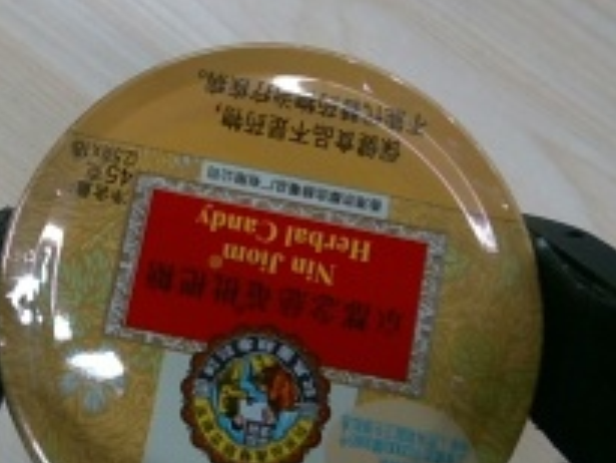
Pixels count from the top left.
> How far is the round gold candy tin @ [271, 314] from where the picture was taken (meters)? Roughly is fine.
0.07
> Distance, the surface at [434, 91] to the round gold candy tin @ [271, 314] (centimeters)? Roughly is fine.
14
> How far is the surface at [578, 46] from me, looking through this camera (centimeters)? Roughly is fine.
21
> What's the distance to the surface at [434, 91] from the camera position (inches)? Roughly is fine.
8
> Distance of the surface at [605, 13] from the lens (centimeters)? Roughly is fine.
22
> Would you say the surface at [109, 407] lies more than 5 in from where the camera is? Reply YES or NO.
NO
